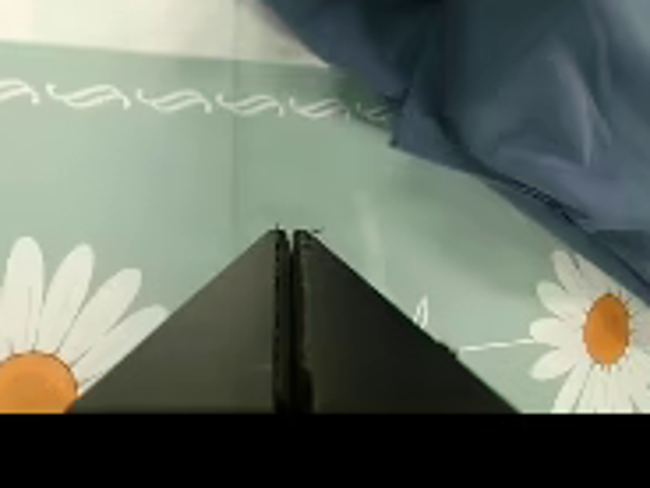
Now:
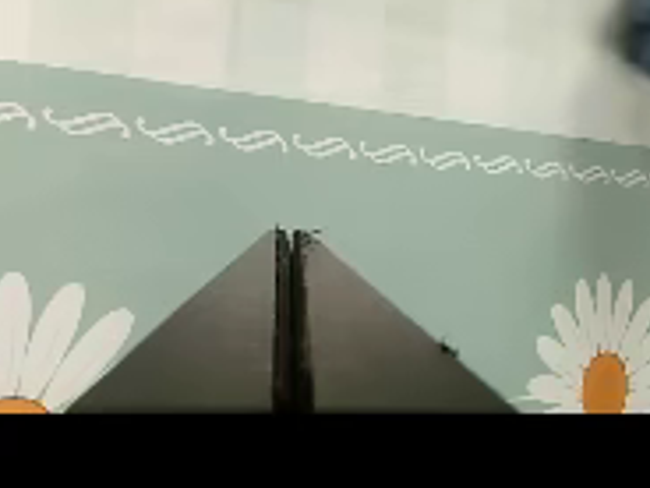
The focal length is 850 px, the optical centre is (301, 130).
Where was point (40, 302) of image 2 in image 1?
[53, 263]
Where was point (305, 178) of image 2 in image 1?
[302, 139]
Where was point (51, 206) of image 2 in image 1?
[58, 175]
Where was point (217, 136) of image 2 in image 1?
[214, 102]
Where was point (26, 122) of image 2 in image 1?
[30, 97]
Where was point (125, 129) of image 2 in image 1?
[125, 100]
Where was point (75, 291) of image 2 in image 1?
[85, 252]
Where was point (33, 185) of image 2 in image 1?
[41, 156]
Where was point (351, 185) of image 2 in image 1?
[347, 144]
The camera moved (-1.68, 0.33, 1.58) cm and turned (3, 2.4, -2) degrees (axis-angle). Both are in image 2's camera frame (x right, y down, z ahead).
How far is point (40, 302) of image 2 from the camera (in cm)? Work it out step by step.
Match in image 1: (53, 263)
Lens distortion: small
Without the rotation = (53, 263) rotated by (-3, -2.4, 2) degrees = (6, 302)
Shift in x = 6 - 40 = -34 px
Pixels from centre = 6 - 301 = -295 px
Depth = (focal length * move right - pixels from centre * move ahead) / shift = (850 * (-1.68) - (-295) * 1.58) / (-34) = (-1428 - (-466.1)) / (-34) = -961.9 / (-34) = 28.3 cm
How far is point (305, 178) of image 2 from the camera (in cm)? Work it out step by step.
Match in image 1: (302, 139)
Lens distortion: small
Without the rotation = (302, 139) rotated by (-3, -2.4, 2) degrees = (265, 183)
Shift in x = 265 - 305 = -40 px
Pixels from centre = 265 - 301 = -36 px
Depth = (focal length * move right - pixels from centre * move ahead) / shift = (850 * (-1.68) - (-36) * 1.58) / (-40) = (-1428 - (-56.88)) / (-40) = -1371.12 / (-40) = 34.3 cm
